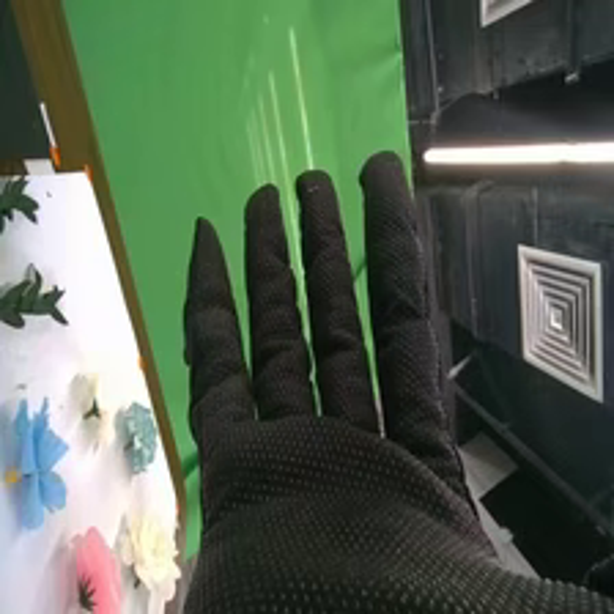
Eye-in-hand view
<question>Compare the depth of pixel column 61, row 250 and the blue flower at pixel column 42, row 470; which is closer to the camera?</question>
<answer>the blue flower at pixel column 42, row 470</answer>
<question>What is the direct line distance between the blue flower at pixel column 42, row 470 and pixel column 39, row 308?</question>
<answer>8.1 cm</answer>
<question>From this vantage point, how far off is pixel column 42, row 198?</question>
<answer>31.1 cm</answer>
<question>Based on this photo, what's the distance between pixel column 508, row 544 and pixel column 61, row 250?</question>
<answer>328.9 cm</answer>
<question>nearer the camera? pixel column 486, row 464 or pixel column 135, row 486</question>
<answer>pixel column 135, row 486</answer>
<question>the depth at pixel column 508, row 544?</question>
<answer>265.8 cm</answer>
